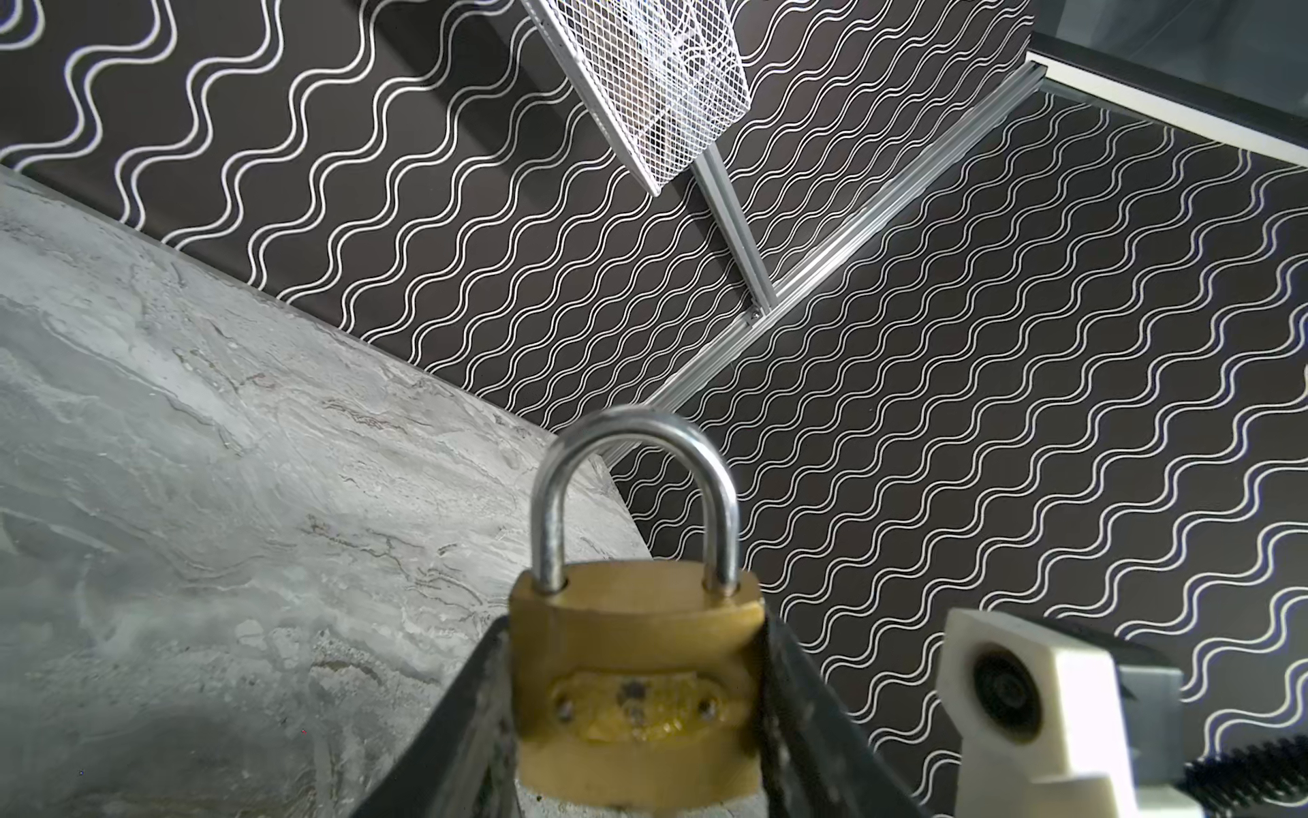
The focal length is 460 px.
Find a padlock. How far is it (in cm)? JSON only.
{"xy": [637, 637], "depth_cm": 7.7}
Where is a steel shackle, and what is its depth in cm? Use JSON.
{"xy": [642, 424], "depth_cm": 8.1}
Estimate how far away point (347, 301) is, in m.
0.467
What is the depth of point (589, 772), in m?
0.081
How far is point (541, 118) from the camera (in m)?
0.454
